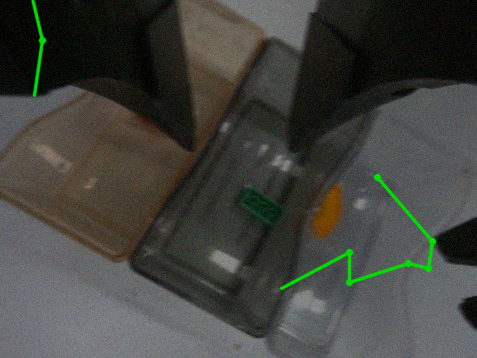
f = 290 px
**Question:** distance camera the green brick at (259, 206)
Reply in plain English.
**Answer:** The camera is 8.4 in from the green brick at (259, 206).

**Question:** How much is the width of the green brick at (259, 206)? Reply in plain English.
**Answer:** Looks like 0.7 in.

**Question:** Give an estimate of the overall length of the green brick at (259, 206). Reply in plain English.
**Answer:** I'd put the green brick at (259, 206) at 1.3 in.

